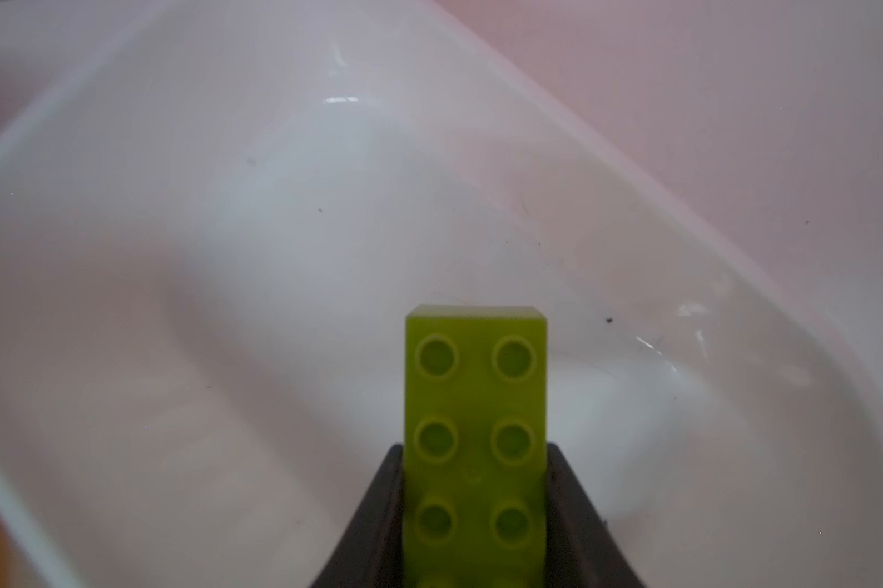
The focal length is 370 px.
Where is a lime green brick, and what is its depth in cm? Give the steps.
Pixel: (474, 524)
Opposite edges: (405, 446), (545, 448)
Apparent size = sqrt((545 - 405)^2 + (448 - 446)^2) = 140 px
Physical size: about 2.8 cm
Depth = focal length * physical size / apparent size = 370 * 2.8 / 140 = 7.4 cm
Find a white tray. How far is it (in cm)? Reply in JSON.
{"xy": [299, 165], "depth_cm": 16.7}
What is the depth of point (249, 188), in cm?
16.4
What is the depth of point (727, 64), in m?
0.182
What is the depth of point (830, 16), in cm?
18.6
